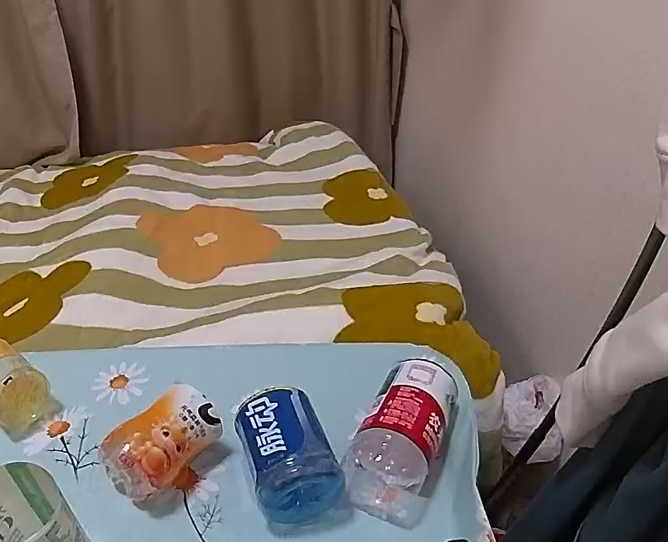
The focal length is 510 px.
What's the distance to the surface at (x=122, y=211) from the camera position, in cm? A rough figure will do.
roughly 104 cm
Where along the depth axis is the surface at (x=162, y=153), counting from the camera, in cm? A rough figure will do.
roughly 137 cm
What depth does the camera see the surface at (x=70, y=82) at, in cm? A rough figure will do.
roughly 126 cm
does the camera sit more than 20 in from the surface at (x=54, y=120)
yes
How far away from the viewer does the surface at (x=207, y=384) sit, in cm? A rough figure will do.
roughly 46 cm
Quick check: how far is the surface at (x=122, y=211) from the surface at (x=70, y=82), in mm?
roughly 555 mm
